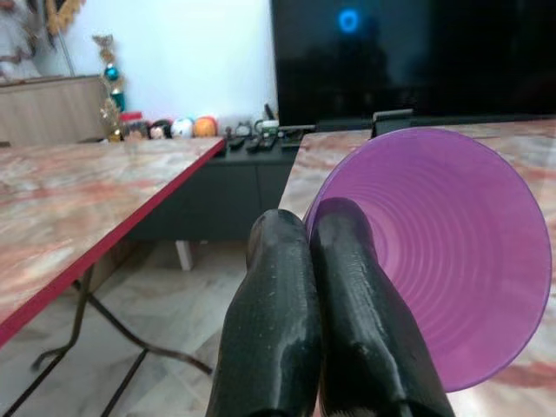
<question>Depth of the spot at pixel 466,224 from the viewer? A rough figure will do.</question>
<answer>13 cm</answer>
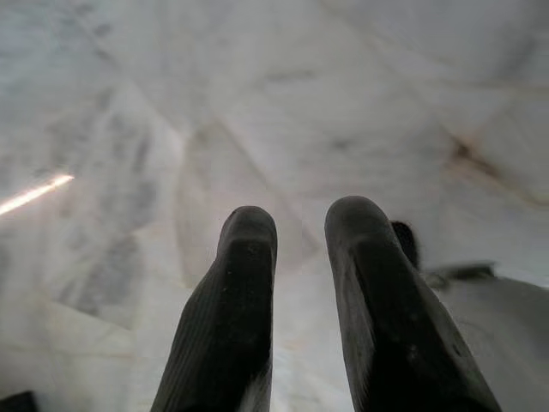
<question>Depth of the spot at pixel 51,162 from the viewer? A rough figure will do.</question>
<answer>83 cm</answer>
